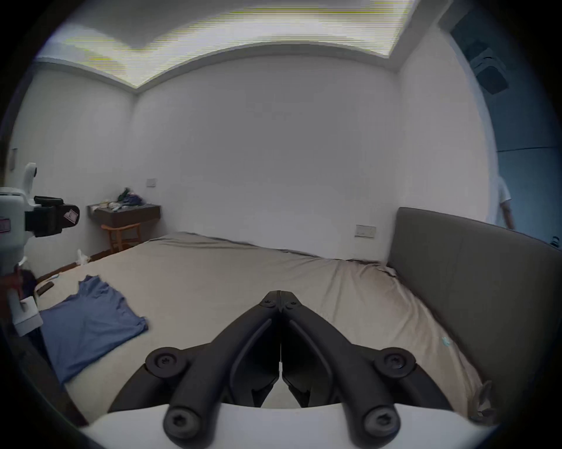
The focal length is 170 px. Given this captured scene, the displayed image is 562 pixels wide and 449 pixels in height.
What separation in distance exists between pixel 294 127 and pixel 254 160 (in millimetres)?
429

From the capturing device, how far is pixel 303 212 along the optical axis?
4.245ft

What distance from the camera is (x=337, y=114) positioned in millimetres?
1103

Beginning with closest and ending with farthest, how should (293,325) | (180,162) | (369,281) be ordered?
(293,325) → (369,281) → (180,162)

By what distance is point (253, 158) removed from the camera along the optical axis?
1277 millimetres

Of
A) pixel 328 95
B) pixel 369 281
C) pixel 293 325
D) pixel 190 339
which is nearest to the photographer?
pixel 293 325

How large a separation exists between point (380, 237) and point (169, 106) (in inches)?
100.60

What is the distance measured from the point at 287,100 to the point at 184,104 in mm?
1106

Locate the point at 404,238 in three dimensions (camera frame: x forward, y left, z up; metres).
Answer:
(0.979, -0.886, -0.094)

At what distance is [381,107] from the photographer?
101.8cm

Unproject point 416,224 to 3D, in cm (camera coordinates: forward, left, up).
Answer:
(84.6, -87.5, 0.6)

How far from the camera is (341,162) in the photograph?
46.30 inches

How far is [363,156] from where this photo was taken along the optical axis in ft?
3.73

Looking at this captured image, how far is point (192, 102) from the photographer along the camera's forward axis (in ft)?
4.12

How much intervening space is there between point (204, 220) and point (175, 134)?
3.205 feet

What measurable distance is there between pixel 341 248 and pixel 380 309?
2.257 feet

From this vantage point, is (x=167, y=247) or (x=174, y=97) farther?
(x=174, y=97)

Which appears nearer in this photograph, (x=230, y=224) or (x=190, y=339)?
(x=190, y=339)

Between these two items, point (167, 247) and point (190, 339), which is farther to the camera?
point (167, 247)

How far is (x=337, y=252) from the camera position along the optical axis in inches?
51.40

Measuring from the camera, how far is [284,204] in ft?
4.29

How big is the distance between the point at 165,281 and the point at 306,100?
62.75 inches

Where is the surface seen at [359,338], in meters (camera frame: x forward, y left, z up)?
(0.475, -0.287, -0.419)
